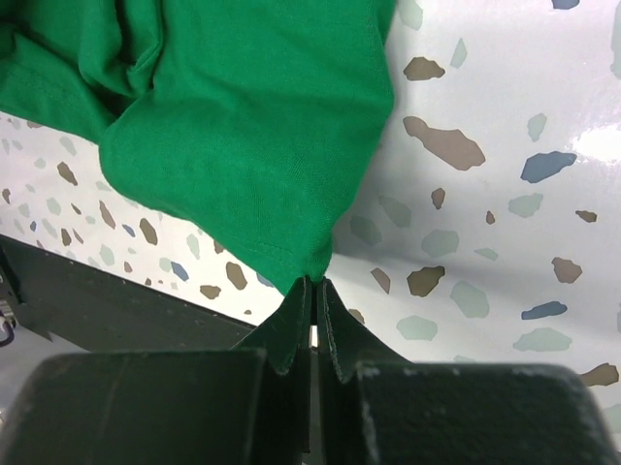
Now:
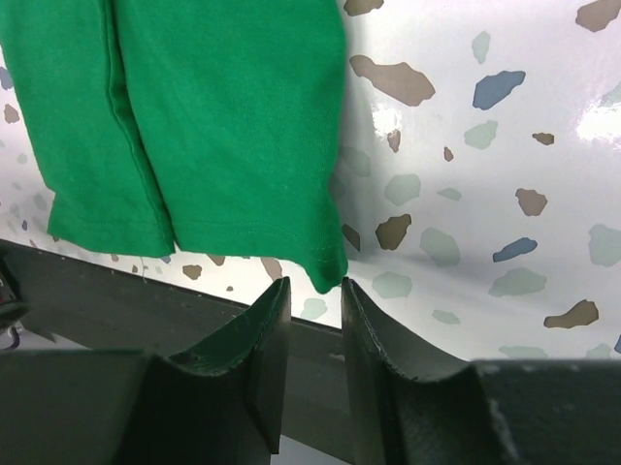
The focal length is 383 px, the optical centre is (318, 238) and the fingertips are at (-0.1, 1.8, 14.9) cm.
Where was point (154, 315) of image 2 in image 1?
[163, 328]
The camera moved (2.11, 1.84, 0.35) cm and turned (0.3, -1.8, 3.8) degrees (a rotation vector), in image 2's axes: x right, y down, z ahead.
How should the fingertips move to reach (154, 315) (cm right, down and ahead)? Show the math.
In image 1: (163, 328)
Lens distortion: small
With the camera's turn undone = (163, 328) rotated by (-0.3, 1.8, -3.8) degrees = (183, 339)
Disparity in x = 183 − 154 = 29 px
Pixels from centre = 183 − 318 = -135 px
Depth = (focal length × move right − pixels from centre × move ahead) ÷ disparity = (383 × 2.11 − (-135) × 0.35) ÷ 29 = (808.13 − (-47.25)) ÷ 29 = 855.38 ÷ 29 = 29.5 cm
Right of the camera = (x − centre x) × depth ÷ focal length = (154 − 318) × 29.5 ÷ 383 = -12.6 cm
Down from the camera = (y − centre y) × depth ÷ focal length = (315 − 238) × 29.5 ÷ 383 = 5.9 cm
Offset = (right, down, depth) − fingertips = (-12.6, 5.9, 29.5) − (-0.1, 1.8, 14.9) = (-12.5, 4.1, 14.6) cm
Would closing now pinch that exact spot? no
